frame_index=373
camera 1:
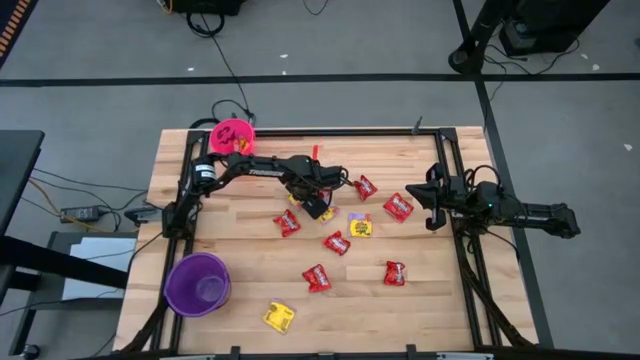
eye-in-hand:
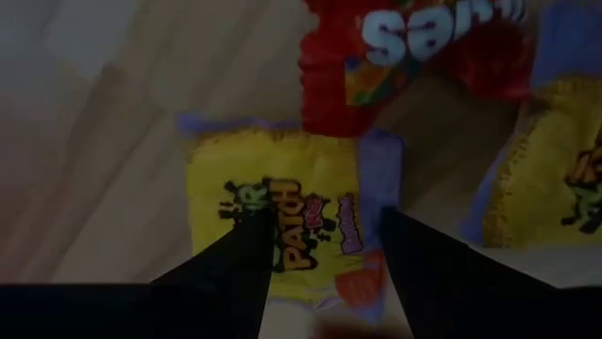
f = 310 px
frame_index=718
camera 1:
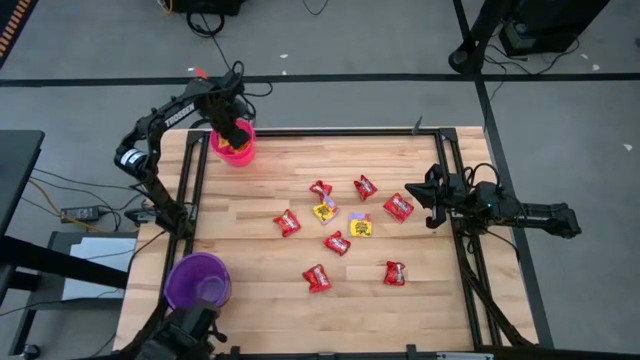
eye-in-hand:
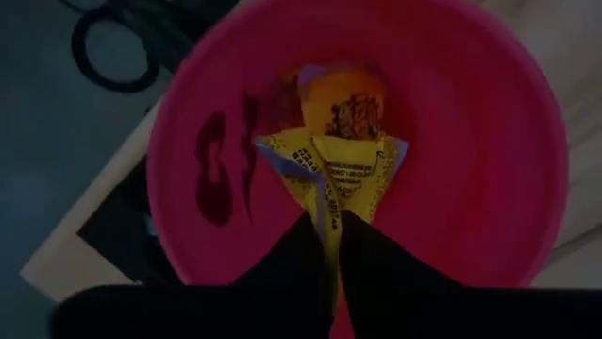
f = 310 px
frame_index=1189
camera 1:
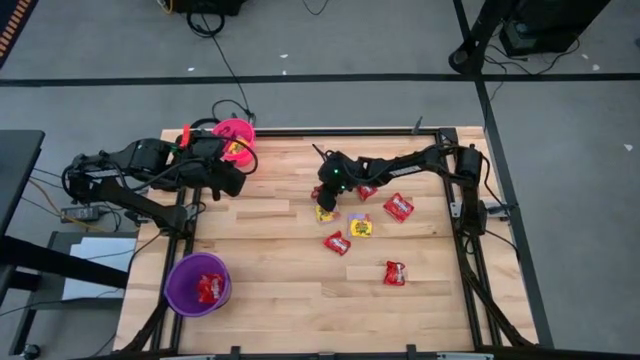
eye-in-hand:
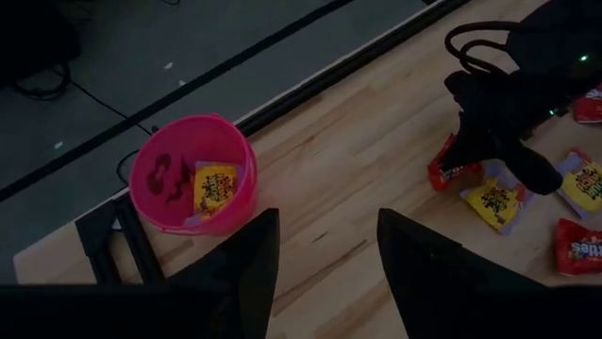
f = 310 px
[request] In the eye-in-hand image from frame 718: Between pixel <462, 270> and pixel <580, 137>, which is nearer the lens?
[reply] Of pixel <580, 137> and pixel <462, 270>, the one in front from the camera's view is pixel <462, 270>.
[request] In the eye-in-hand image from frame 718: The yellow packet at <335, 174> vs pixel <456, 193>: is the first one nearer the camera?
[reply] yes
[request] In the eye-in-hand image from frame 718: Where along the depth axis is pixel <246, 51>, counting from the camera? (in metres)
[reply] The camera's distance to pixel <246, 51> comes out to 0.113 m.
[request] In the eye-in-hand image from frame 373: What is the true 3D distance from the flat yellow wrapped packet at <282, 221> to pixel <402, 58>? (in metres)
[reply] The direct distance between the flat yellow wrapped packet at <282, 221> and pixel <402, 58> works out to 0.062 m.
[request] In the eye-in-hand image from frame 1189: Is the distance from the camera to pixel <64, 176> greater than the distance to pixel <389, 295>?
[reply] yes
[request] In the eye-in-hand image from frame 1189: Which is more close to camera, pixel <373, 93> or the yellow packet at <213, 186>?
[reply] Measured from the camera, the closer of pixel <373, 93> and the yellow packet at <213, 186> is the yellow packet at <213, 186>.
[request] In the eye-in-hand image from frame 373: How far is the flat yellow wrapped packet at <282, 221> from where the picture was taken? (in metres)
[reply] Looking through the camera, the flat yellow wrapped packet at <282, 221> is about 0.102 m away.
